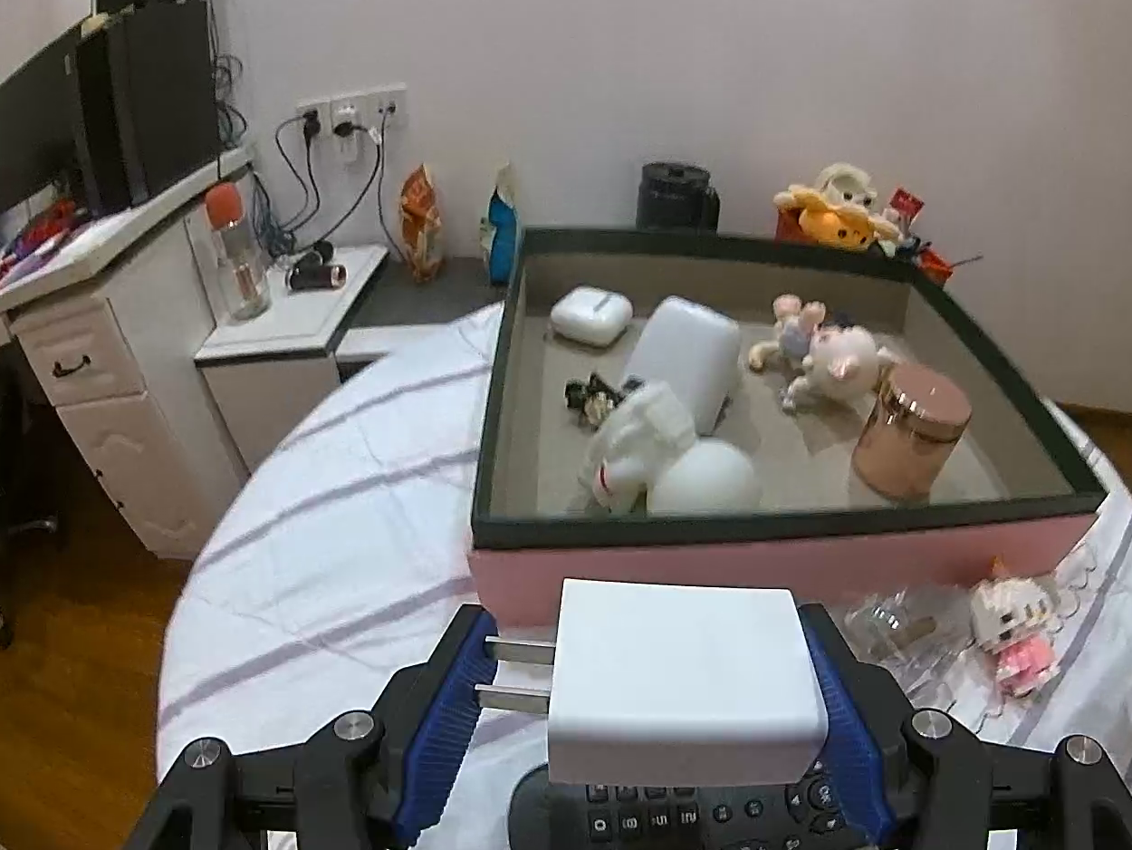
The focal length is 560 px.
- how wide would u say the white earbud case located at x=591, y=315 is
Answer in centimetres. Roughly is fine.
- Something like 5 centimetres.
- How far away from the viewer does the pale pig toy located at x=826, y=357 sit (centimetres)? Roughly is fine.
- Around 27 centimetres.
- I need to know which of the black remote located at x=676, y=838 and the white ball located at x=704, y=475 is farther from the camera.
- The white ball, I'd say.
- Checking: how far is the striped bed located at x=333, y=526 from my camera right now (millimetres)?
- It's 216 millimetres away.
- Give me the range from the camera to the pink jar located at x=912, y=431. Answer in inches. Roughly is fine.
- Around 9 inches.
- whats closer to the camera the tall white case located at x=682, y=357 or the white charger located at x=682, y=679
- The white charger, by the look of it.
